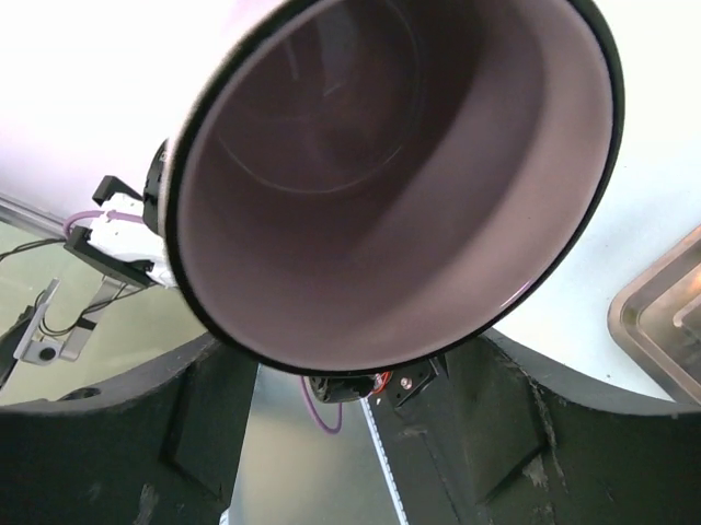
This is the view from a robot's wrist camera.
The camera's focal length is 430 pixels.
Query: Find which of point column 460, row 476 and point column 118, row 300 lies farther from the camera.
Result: Point column 118, row 300
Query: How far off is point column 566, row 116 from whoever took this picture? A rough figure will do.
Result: 9 centimeters
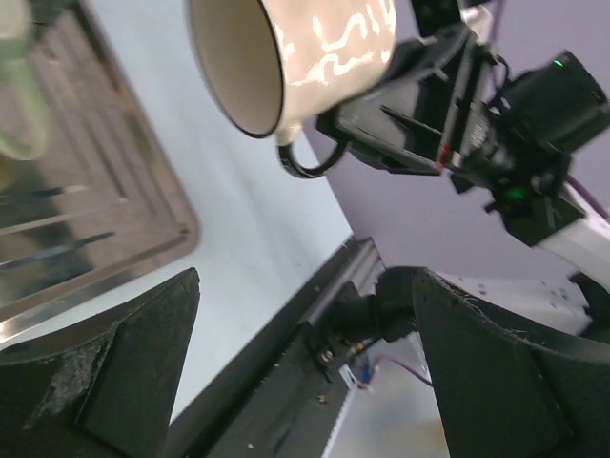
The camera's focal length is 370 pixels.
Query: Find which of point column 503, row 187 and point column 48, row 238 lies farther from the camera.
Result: Point column 503, row 187
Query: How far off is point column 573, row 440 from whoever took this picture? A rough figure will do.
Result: 6 centimeters
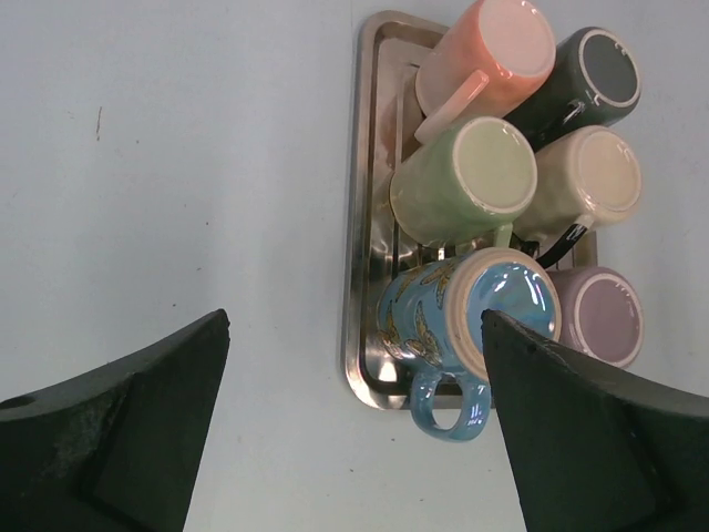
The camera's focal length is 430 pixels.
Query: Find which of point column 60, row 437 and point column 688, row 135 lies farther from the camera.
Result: Point column 688, row 135
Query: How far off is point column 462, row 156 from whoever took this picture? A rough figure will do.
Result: 30 centimeters
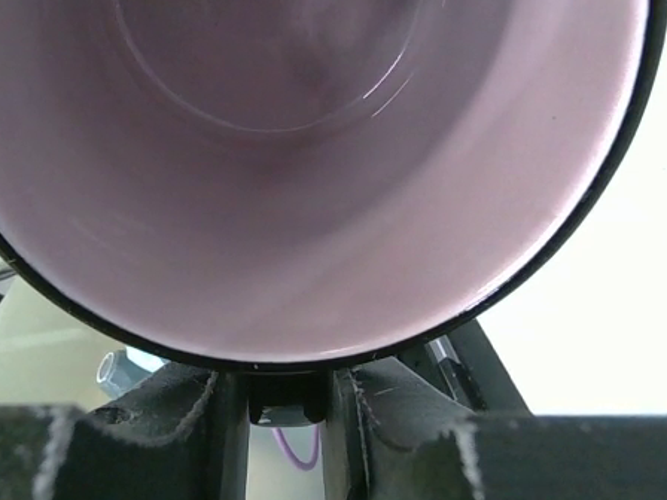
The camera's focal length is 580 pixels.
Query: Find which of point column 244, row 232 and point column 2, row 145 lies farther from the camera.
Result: Point column 244, row 232
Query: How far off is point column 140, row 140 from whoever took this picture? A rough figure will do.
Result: 12 centimeters
